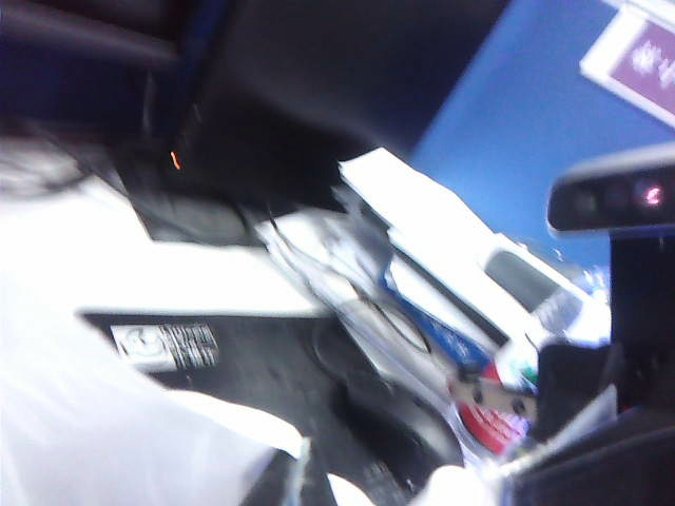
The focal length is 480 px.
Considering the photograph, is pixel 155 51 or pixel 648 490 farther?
pixel 155 51

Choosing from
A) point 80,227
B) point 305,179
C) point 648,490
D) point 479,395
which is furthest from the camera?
point 305,179

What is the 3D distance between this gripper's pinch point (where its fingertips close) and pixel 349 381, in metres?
0.29

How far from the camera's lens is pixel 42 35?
29.9 centimetres

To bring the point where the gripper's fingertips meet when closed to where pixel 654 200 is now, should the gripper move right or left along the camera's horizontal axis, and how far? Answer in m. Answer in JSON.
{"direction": "right", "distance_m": 0.109}

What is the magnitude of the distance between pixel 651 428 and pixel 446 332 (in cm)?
32.6

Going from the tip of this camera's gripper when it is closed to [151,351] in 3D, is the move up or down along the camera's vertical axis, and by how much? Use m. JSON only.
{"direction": "down", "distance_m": 0.026}

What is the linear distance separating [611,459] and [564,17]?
1.999ft

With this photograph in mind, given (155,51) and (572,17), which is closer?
(155,51)

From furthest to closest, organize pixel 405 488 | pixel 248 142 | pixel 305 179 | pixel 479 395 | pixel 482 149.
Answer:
pixel 482 149, pixel 305 179, pixel 248 142, pixel 405 488, pixel 479 395

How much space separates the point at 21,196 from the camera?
1.239 ft

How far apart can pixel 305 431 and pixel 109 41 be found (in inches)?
12.23

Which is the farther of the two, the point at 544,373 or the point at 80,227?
the point at 80,227

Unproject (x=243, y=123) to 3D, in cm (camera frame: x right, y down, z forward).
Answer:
(-10.0, -12.7, 46.5)

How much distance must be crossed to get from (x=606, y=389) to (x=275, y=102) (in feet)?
1.31

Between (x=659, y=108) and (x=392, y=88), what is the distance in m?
0.30

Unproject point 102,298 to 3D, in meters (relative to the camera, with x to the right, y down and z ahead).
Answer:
(-0.169, 0.031, 0.333)

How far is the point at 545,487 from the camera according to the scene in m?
0.11

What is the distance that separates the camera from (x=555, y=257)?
20.13 inches

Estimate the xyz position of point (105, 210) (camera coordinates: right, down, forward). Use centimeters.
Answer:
(-21.3, -3.9, 42.6)

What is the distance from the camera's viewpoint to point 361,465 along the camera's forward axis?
0.34 m

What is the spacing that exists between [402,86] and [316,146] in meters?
0.12

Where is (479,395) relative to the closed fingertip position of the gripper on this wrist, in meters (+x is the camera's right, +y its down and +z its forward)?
(0.067, 0.024, 0.114)

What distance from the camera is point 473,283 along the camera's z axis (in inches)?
17.36

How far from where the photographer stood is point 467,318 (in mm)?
440

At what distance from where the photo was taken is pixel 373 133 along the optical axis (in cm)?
57.9

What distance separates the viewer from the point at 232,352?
359mm
